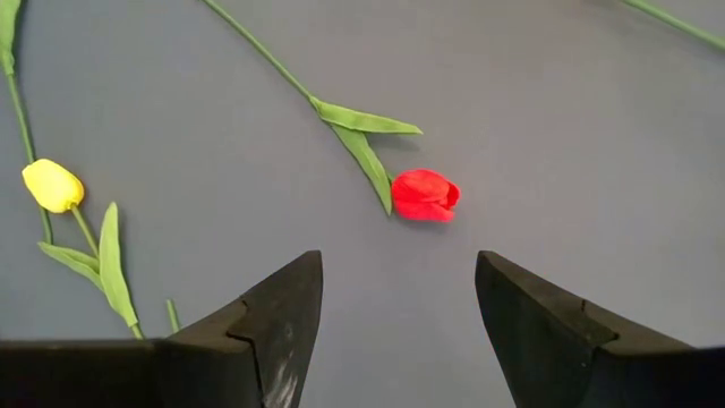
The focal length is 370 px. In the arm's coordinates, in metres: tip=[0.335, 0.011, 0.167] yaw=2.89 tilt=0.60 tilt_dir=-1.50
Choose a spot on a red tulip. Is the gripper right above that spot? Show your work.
Red tulip: pixel (425, 194)
Where the gripper would land: (430, 276)
Error right in the image: about 0.000 m
Error up in the image: about 0.053 m
Image right, in the arm's axes = (cos(yaw), sin(yaw)) = (cos(2.89), sin(2.89)) = (-0.969, 0.249)
Image up, in the arm's axes = (-sin(yaw), cos(yaw)) = (-0.249, -0.969)
Move = error right * image right + error up * image up = 0.000 * (-0.969, 0.249) + 0.053 * (-0.249, -0.969) = (-0.013, -0.051) m
Target = tip + move = (0.335, 0.011) + (-0.013, -0.051) = (0.322, -0.040) m
Length of the move = sqrt((-0.013)^2 + (-0.051)^2) = 0.053 m
Lined up (within 0.02 m)? 0.053 >= 0.02, so no
